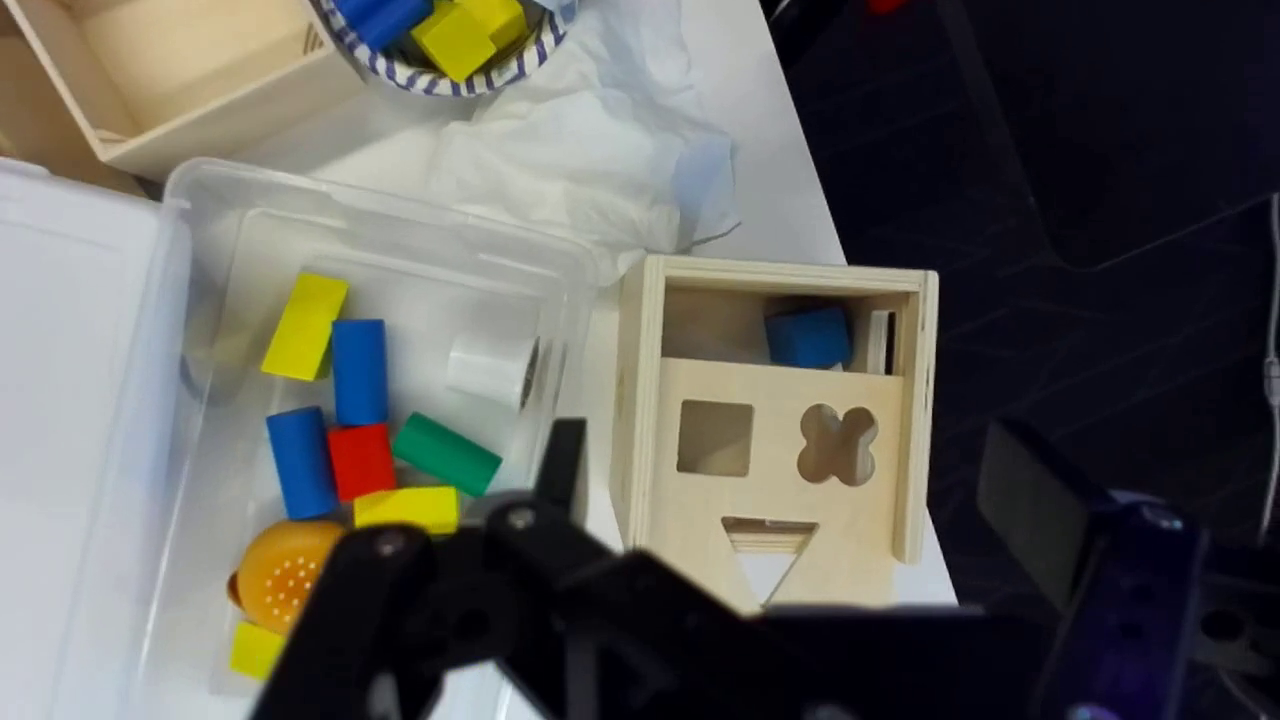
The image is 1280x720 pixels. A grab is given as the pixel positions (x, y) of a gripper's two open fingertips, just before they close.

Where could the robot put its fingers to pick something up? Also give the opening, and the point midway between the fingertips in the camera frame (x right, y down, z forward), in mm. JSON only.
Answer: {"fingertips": [[479, 313], [509, 429]], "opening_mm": 72, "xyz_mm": [-90, 6, 438]}

